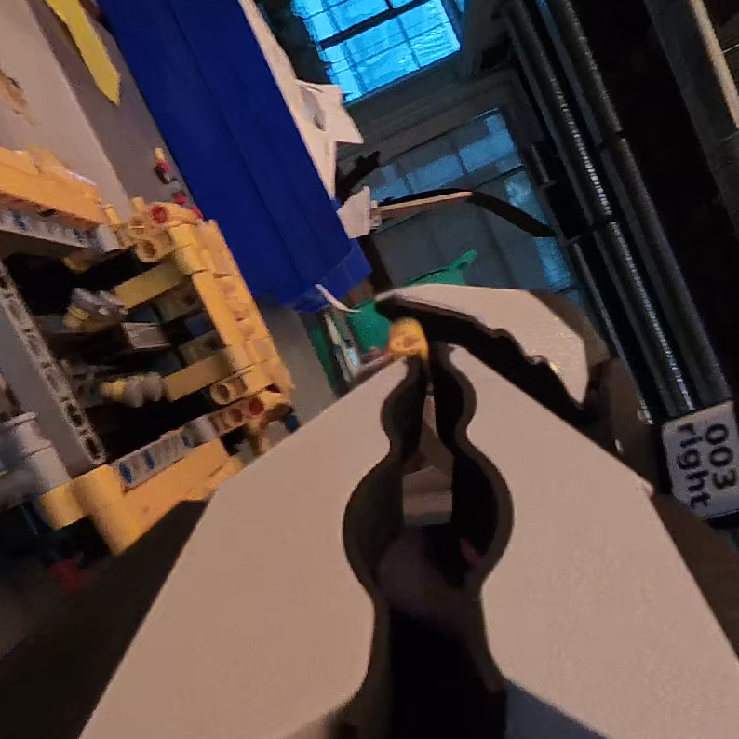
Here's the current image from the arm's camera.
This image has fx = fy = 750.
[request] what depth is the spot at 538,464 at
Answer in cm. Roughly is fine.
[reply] 10
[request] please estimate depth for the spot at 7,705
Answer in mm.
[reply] 71
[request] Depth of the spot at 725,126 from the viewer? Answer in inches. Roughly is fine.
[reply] 141
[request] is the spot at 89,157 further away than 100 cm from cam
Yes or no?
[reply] no
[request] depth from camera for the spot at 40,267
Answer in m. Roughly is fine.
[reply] 0.23
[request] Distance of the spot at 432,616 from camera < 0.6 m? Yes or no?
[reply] yes
